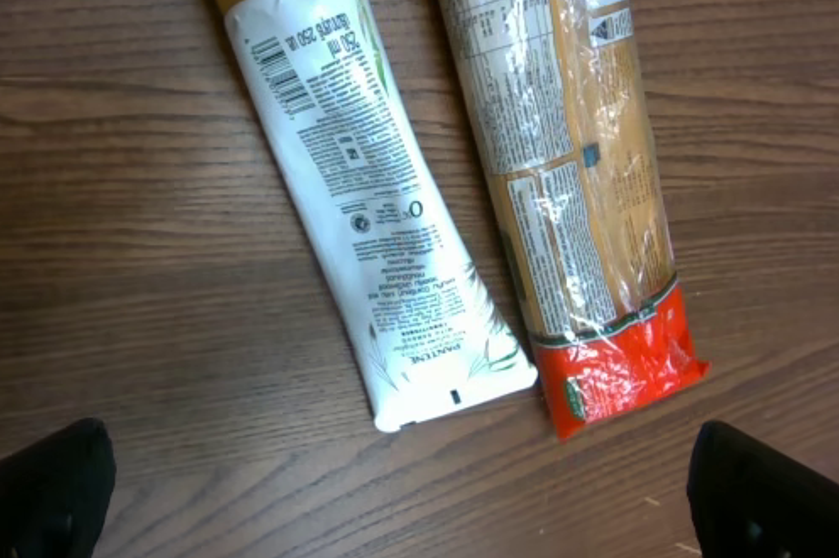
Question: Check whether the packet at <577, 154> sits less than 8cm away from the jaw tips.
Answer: no

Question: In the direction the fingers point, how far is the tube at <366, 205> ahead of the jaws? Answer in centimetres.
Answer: 12.2cm

